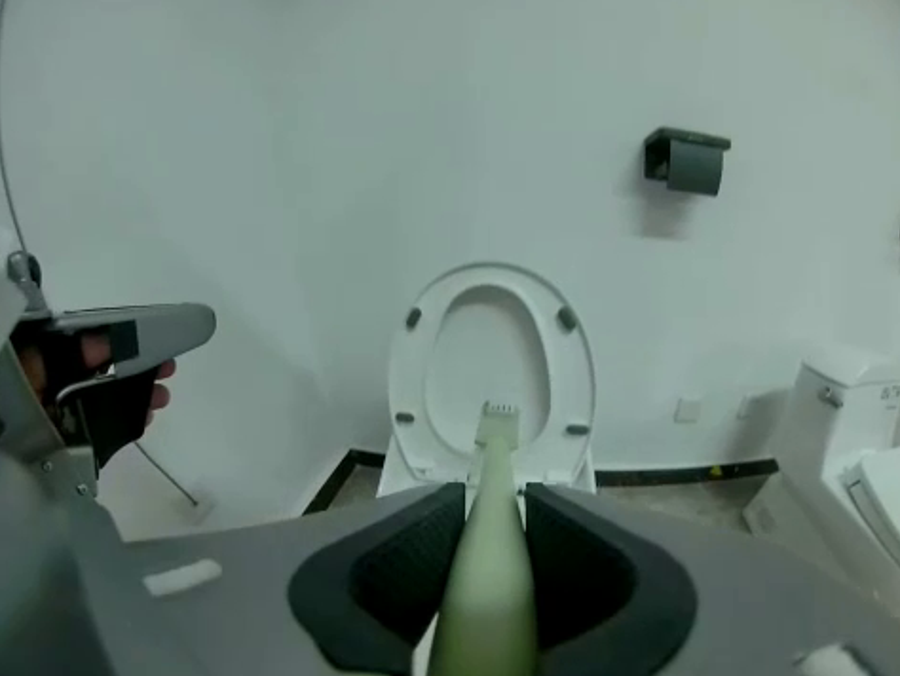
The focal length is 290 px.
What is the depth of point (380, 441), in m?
1.017
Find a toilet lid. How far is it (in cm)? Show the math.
Location: (488, 331)
Endpoints: (390, 371), (593, 375)
Span in pixels = sqrt((593 - 390)^2 + (375 - 371)^2) = 203 px
Real span ≈ 36.1 cm
Depth = focal length * real span / span in pixels = 290 * 36.1 / 203 = 51.6 cm
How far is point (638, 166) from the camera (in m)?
0.591
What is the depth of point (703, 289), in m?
0.673
